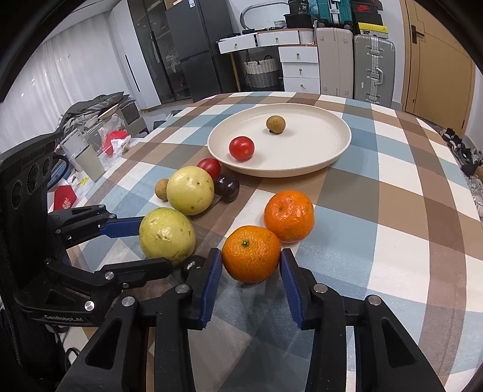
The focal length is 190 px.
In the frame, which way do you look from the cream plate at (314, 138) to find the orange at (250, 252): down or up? down
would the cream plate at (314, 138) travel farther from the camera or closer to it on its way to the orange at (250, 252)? closer
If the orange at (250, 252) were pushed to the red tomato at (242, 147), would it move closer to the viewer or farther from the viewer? farther
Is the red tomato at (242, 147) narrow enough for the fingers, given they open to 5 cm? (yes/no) yes
